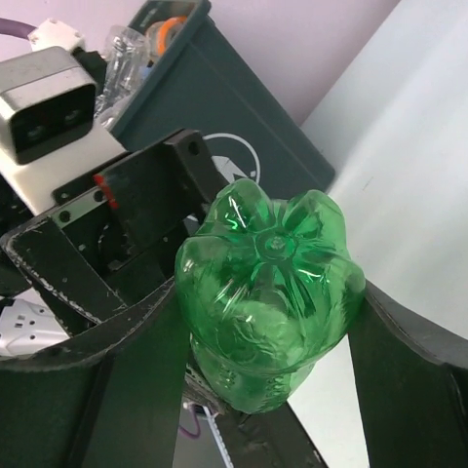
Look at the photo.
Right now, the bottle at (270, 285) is 4.1 centimetres from the gripper tips.
